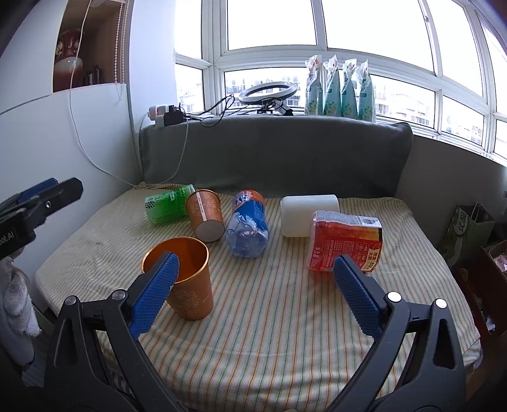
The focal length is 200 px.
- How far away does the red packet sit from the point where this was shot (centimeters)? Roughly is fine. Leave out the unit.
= 22
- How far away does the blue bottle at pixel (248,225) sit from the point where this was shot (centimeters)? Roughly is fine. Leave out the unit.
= 29
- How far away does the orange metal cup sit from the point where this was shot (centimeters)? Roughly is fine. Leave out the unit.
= 17
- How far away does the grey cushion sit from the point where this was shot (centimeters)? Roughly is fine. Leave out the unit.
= 51
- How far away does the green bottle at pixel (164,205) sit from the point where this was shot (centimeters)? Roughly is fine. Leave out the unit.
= 40
